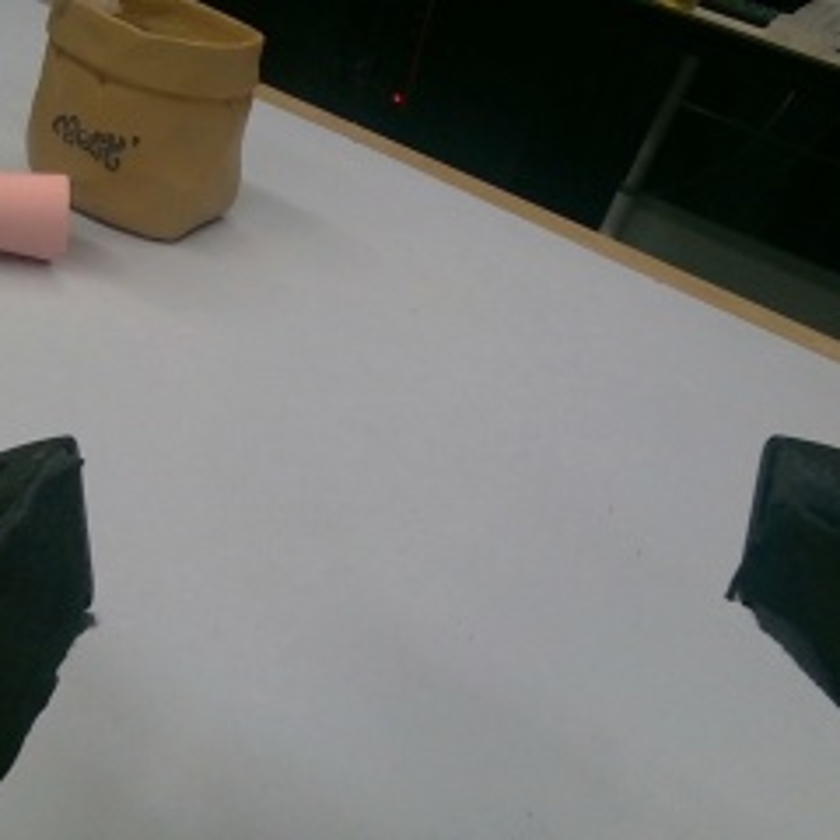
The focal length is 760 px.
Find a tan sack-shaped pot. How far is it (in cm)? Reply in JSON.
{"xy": [148, 75], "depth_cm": 26.4}
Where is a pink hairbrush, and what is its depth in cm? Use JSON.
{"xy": [1, 211], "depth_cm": 25.0}
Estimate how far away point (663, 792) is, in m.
0.162
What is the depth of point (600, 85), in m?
1.550
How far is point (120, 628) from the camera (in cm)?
16.0
